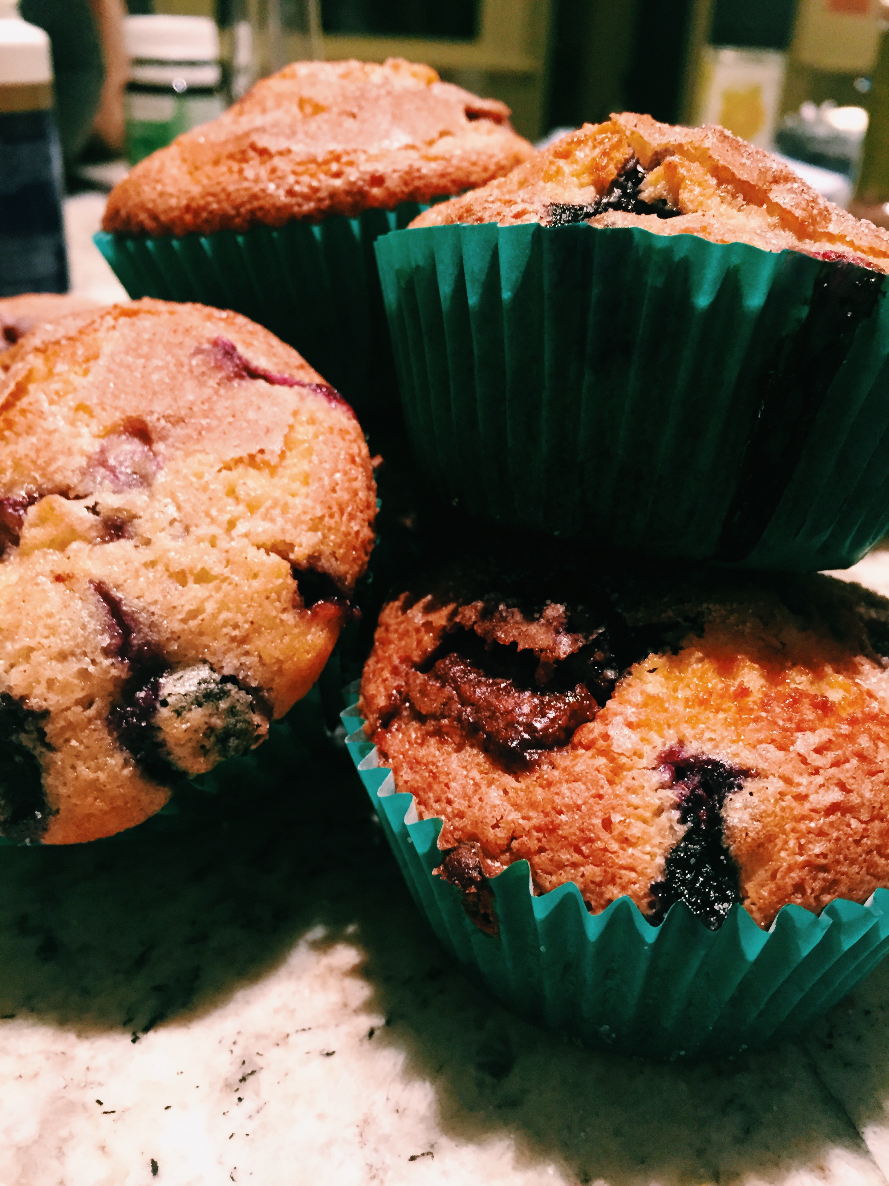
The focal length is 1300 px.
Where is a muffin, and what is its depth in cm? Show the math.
Pixel: (305, 204)
Edge pixels: (127, 290), (507, 108)
Apparent size = sqrt((507 - 127)^2 + (290 - 108)^2) = 421 px
Actual size ≈ 6.9 cm
Depth = focal length * actual size / apparent size = 1300 * 6.9 / 421 = 21.3 cm
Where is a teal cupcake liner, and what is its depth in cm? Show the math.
Pixel: (286, 290)
Edge pixels: (98, 233), (385, 323)
Apparent size = sqrt((385 - 98)^2 + (323 - 233)^2) = 301 px
Actual size ≈ 5.0 cm
Depth = focal length * actual size / apparent size = 1300 * 5.0 / 301 = 21.6 cm
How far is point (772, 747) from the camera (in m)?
0.164
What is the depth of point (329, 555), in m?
0.176
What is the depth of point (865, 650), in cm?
17.9
